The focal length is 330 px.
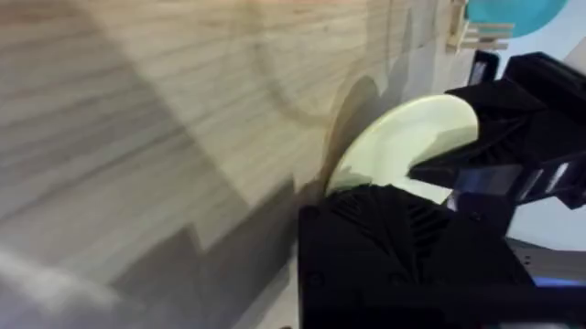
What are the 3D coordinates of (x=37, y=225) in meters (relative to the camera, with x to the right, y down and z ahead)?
(-0.049, 0.011, 0.065)

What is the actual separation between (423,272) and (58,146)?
0.125 meters

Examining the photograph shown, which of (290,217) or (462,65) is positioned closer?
(290,217)

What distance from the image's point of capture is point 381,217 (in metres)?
0.166

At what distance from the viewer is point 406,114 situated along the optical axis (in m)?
0.186

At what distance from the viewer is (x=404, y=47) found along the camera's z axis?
26.4cm

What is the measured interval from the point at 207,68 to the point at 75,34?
0.035m

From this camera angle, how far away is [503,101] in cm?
23.3

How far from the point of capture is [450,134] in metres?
0.208

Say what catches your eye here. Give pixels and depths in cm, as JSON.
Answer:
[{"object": "plate", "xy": [403, 136], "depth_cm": 19.5}]

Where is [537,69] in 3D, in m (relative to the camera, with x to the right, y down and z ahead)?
(0.177, -0.070, 0.239)

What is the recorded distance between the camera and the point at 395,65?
10.02 inches

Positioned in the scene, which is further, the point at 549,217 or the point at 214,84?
the point at 549,217

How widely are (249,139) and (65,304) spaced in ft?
0.227

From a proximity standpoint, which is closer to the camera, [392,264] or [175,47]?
[175,47]

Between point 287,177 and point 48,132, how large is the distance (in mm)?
98

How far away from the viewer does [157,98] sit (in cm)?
8.1

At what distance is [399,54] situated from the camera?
25.8 centimetres
